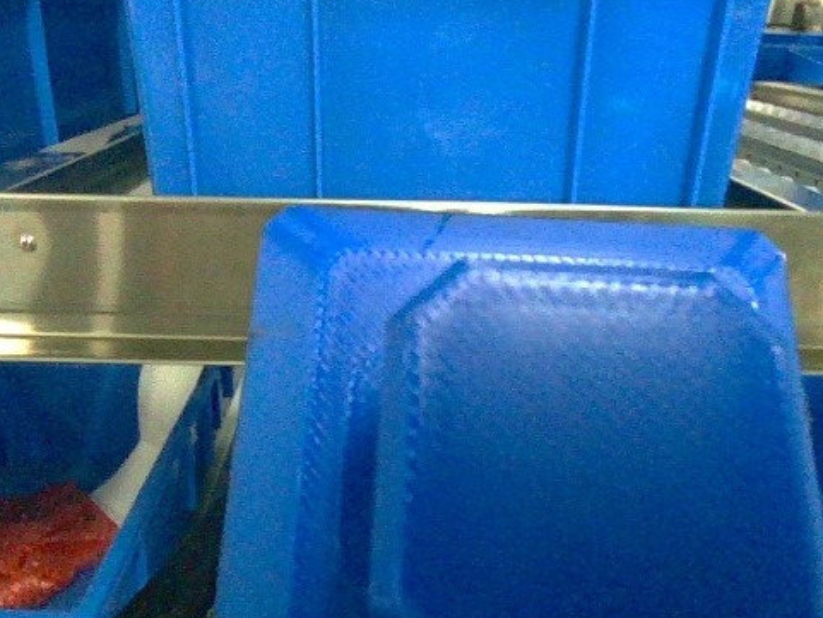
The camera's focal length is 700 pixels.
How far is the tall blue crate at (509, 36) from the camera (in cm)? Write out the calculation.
True size ~ 31.2 cm
Opposite edges: (131, 29), (760, 42)
Size in pixels = sqrt((760 - 131)**2 + (42 - 29)**2) = 629 px
Distance = focal length * true size / size in pixels = 700 * 31.2 / 629 = 34.7 cm
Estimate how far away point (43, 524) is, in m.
0.871
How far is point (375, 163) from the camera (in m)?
0.363
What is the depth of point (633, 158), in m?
0.365
